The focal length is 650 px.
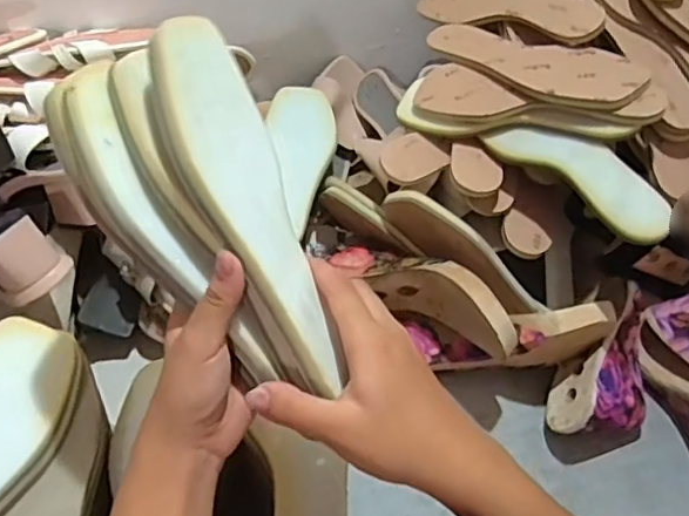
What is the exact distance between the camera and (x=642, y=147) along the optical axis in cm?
64.1

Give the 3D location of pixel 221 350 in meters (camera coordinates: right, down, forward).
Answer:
(-0.063, 0.047, 0.346)

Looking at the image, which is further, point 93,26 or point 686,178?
point 93,26

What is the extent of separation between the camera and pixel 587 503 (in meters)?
0.624

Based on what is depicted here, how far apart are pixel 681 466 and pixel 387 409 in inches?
18.15

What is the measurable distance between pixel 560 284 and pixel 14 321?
54.2 cm

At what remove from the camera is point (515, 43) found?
67.2cm

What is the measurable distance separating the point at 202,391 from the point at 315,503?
14.3cm

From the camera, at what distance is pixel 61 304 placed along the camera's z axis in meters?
0.640

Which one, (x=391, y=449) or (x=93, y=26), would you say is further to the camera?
(x=93, y=26)

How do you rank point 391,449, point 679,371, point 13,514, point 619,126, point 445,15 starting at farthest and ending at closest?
point 445,15
point 679,371
point 619,126
point 13,514
point 391,449

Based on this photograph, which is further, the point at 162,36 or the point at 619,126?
the point at 619,126

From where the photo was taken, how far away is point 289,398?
0.335 meters

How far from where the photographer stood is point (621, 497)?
24.71 inches

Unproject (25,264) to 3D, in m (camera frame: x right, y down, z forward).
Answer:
(-0.253, 0.003, 0.531)

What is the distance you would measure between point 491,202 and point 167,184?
408 mm

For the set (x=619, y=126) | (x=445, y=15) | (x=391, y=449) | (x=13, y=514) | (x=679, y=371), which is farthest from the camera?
(x=445, y=15)

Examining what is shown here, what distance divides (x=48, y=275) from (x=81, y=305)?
0.408 feet

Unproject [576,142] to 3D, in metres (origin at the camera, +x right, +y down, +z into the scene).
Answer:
(0.224, -0.112, 0.613)

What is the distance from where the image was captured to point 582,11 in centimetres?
64.2

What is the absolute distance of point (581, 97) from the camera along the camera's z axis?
1.917ft

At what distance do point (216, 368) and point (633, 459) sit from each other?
0.488m

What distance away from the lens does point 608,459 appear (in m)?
0.651
